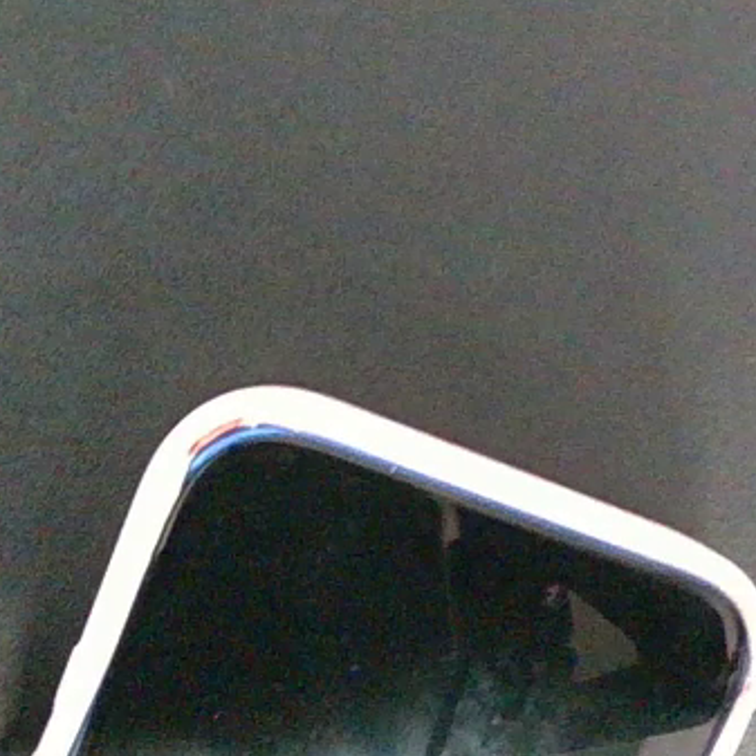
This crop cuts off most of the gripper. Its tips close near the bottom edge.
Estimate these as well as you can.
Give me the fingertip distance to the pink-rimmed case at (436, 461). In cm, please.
3.2 centimetres
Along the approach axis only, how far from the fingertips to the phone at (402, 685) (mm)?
5 millimetres
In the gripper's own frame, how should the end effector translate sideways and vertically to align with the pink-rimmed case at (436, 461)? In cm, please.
0.5 centimetres right, 2.8 centimetres up
